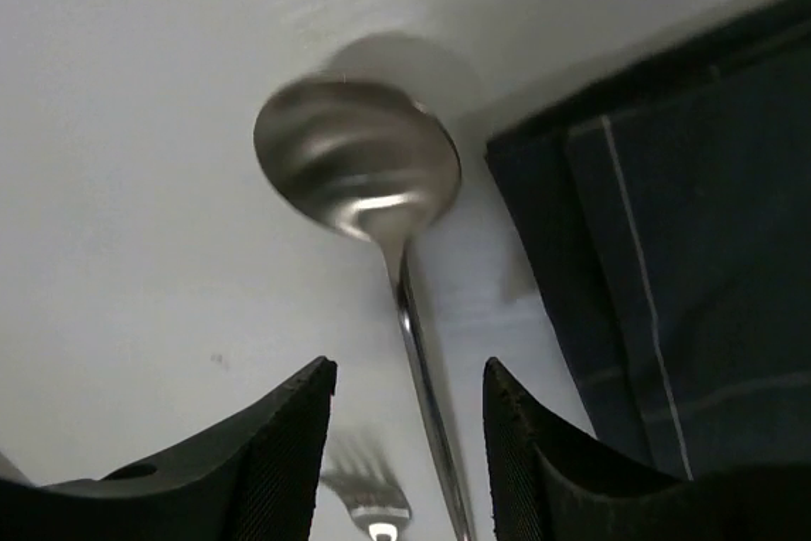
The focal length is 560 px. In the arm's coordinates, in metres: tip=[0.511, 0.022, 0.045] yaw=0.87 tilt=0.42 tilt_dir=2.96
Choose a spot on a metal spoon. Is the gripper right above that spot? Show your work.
Metal spoon: pixel (361, 160)
Where the gripper would land: (424, 318)
Gap right in the picture ≈ -0.013 m
Gap up in the picture ≈ 0.051 m
Picture right, in the arm's axes = (cos(yaw), sin(yaw)) = (cos(0.87), sin(0.87)) = (0.645, 0.764)
Picture up, in the arm's axes = (-sin(yaw), cos(yaw)) = (-0.764, 0.645)
Move = gap right · picture right + gap up · picture up = -0.013 · (0.645, 0.764) + 0.051 · (-0.764, 0.645) = (-0.047, 0.023) m
Goal = tip + move = (0.511, 0.022) + (-0.047, 0.023) = (0.464, 0.045) m
Length of the move = √((-0.047)² + 0.023²) = 0.052 m
Lined up (within 0.02 m)? 0.052 ≥ 0.02, so no
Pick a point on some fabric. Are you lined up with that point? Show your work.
Fabric: pixel (691, 200)
Where the gripper would land: (424, 318)
Gap right in the picture ≈ 0.066 m
Gap up in the picture ≈ 0.045 m
Picture right, in the arm's axes = (cos(yaw), sin(yaw)) = (cos(0.87), sin(0.87)) = (0.645, 0.764)
Picture up, in the arm's axes = (-sin(yaw), cos(yaw)) = (-0.764, 0.645)
Move = gap right · picture right + gap up · picture up = 0.066 · (0.645, 0.764) + 0.045 · (-0.764, 0.645) = (0.008, 0.079) m
Goal = tip + move = (0.511, 0.022) + (0.008, 0.079) = (0.519, 0.101) m
Length of the move = √(0.008² + 0.079²) = 0.079 m
Lined up (within 0.02 m)? 0.079 ≥ 0.02, so no
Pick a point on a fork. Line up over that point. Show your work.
Fork: pixel (374, 500)
Where the gripper would land: (424, 318)
Gap right in the picture ≈ -0.021 m
Gap up in the picture ≈ -0.091 m
Picture right, in the arm's axes = (cos(yaw), sin(yaw)) = (cos(0.87), sin(0.87)) = (0.645, 0.764)
Picture up, in the arm's axes = (-sin(yaw), cos(yaw)) = (-0.764, 0.645)
Move = gap right · picture right + gap up · picture up = -0.021 · (0.645, 0.764) + (-0.091) · (-0.764, 0.645) = (0.056, -0.075) m
Goal = tip + move = (0.511, 0.022) + (0.056, -0.075) = (0.567, -0.053) m
Length of the move = √(0.056² + (-0.075)²) = 0.094 m
Lined up already (within 0.02 m)? 0.094 ≥ 0.02, so no
